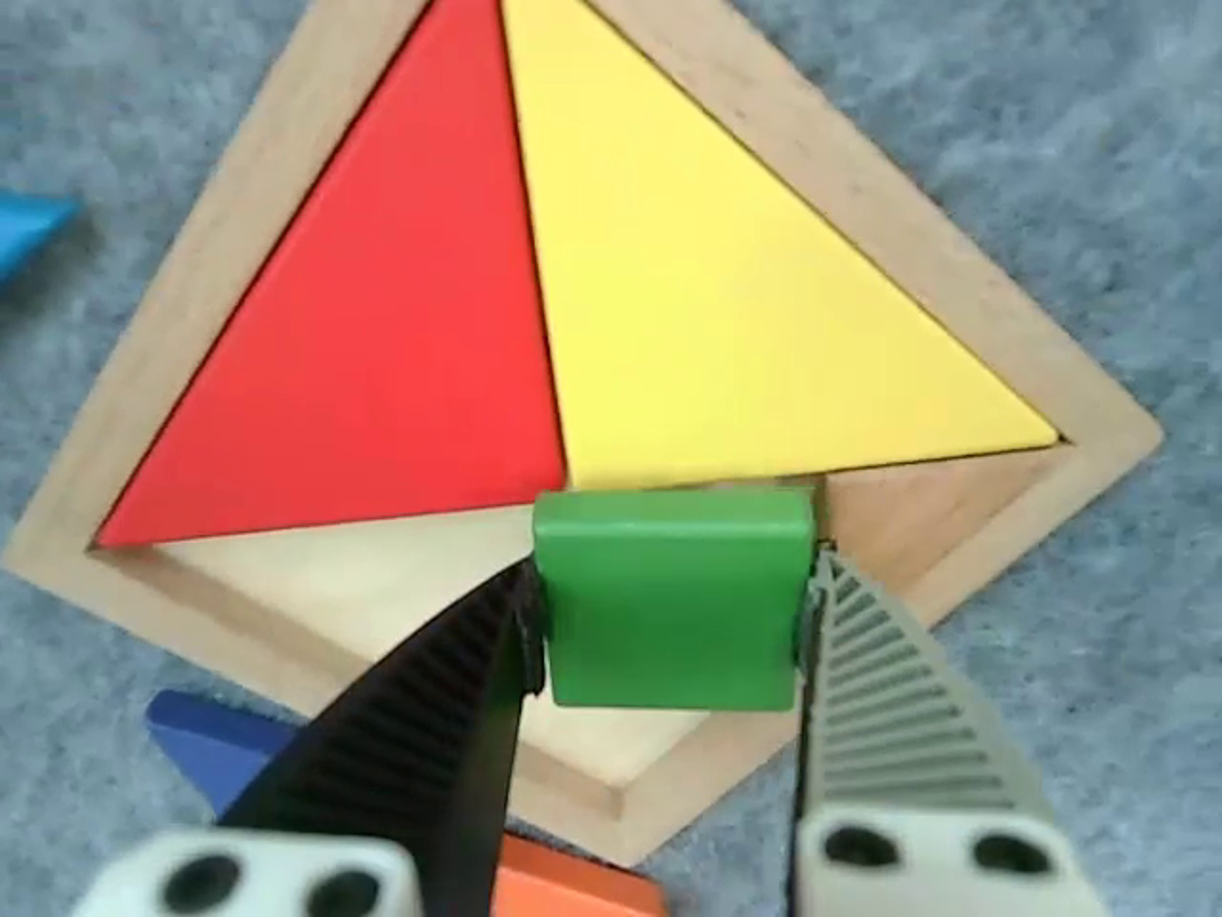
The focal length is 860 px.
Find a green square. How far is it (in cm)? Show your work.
Position in the image: (667, 640)
Edge pixels: (545, 598), (802, 598)
Size in pixels = 802 − 545 = 257 px
True size ≈ 3.6 cm
Distance = focal length × true size / size in pixels = 860 × 3.6 / 257 = 12.0 cm
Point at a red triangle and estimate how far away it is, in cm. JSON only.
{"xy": [361, 323], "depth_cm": 11.0}
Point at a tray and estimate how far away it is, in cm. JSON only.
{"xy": [957, 279], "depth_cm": 10.9}
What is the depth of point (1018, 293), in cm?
11.0
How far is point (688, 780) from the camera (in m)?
0.16
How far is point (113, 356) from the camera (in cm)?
11.2
